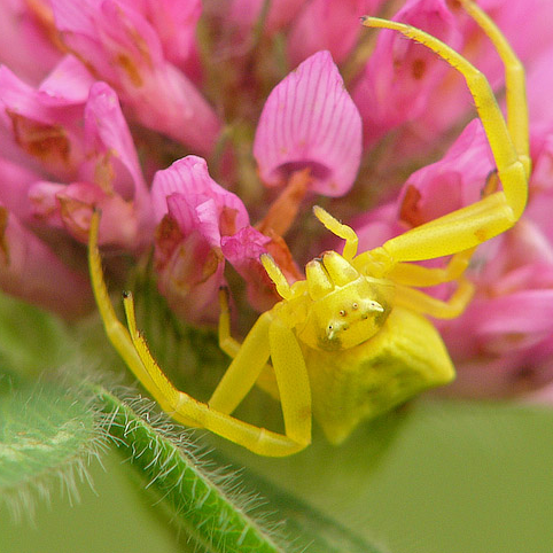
> Measured side to side, is the yellow crab spider larger than 3 centimeters?
no
> What's the camera depth reading for the yellow crab spider? Roughly is fine.
4 centimeters
